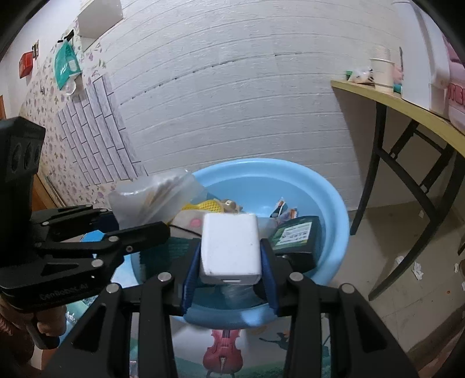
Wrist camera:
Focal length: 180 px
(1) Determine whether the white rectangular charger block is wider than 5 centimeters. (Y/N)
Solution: N.
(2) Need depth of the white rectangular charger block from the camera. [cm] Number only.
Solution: 10.4
